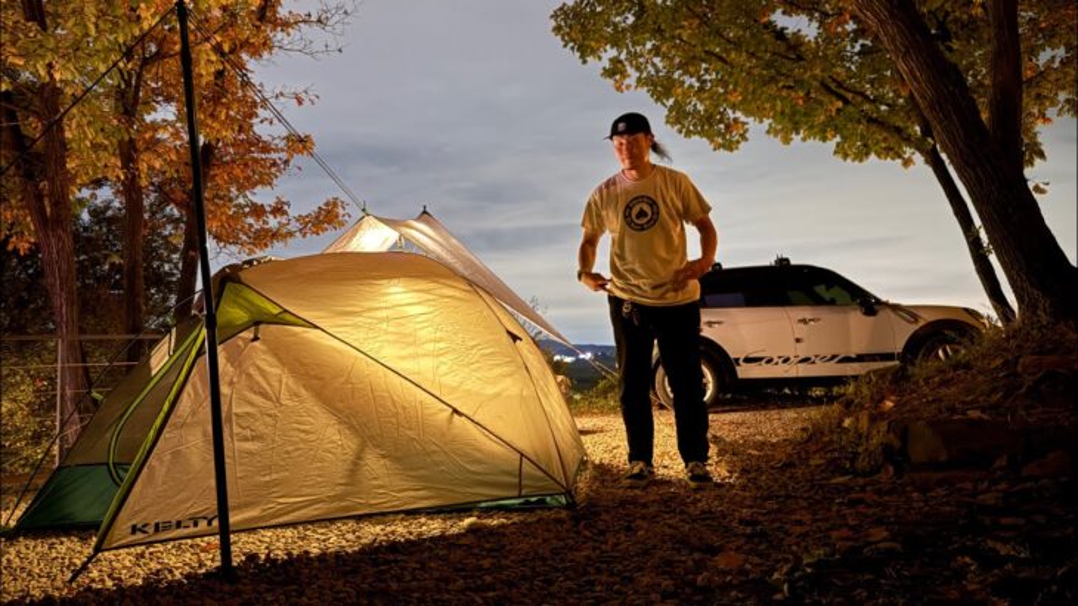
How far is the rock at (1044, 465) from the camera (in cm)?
405.1
